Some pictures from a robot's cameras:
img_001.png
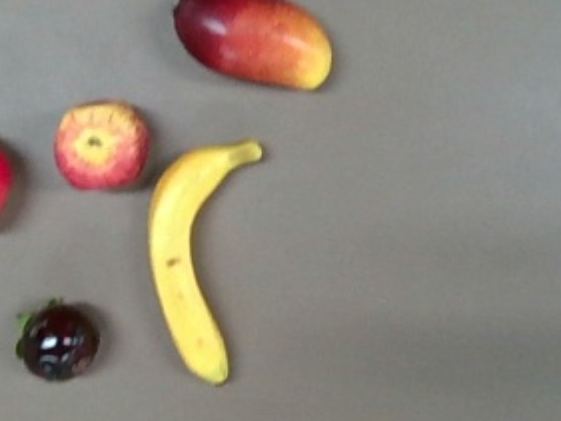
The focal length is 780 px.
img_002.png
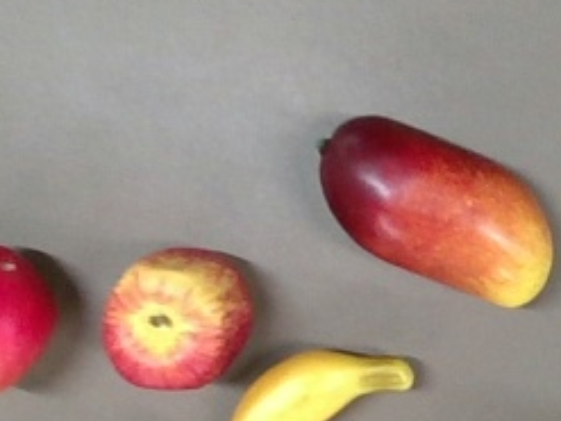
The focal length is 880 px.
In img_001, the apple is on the left.
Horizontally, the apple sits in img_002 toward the left.
